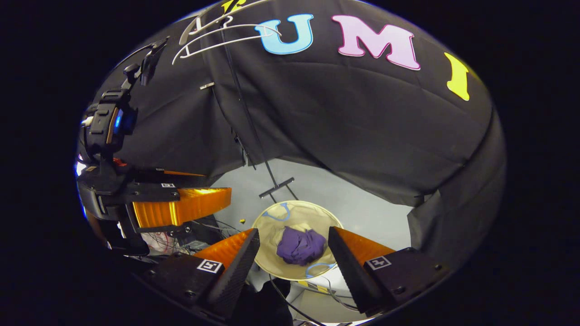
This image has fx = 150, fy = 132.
Looking at the spot at (324, 89) and the spot at (375, 194), the camera sits closer to the spot at (324, 89).
When the spot at (359, 113) and the spot at (345, 187) are compared by distance to the camera, the closer is the spot at (359, 113).
The camera is separated from the spot at (304, 154) by 85 centimeters.
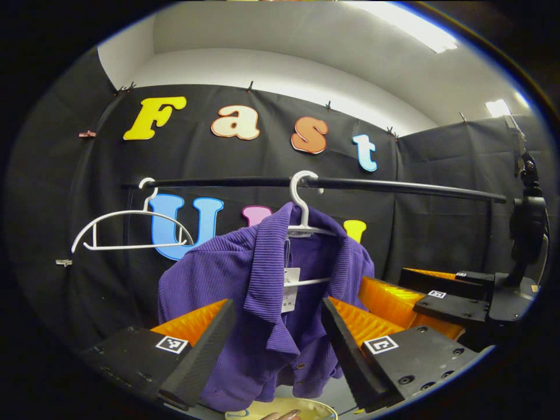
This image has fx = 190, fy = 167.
When the spot at (214, 259) and the spot at (133, 167) are compared by distance to the camera, the closer is the spot at (214, 259).
The camera is separated from the spot at (177, 117) by 75 centimeters.
